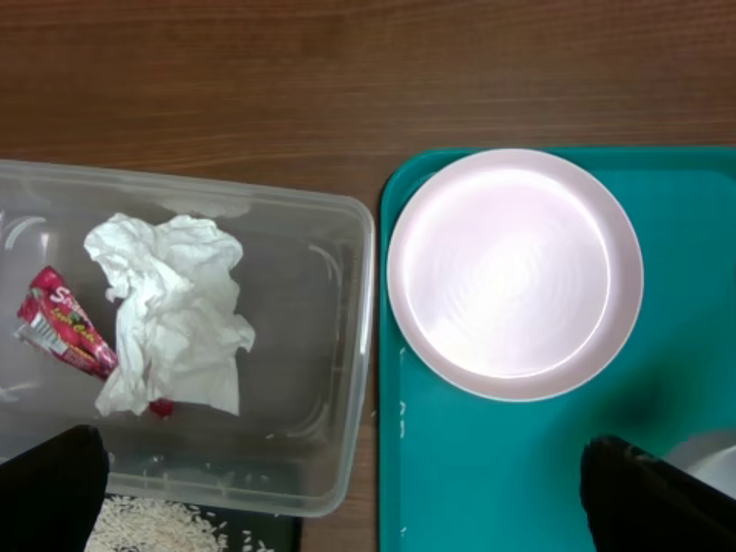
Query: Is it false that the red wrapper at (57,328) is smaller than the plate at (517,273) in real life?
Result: no
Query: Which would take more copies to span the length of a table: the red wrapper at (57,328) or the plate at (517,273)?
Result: the red wrapper
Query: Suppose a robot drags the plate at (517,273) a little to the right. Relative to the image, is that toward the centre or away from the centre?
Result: away from the centre
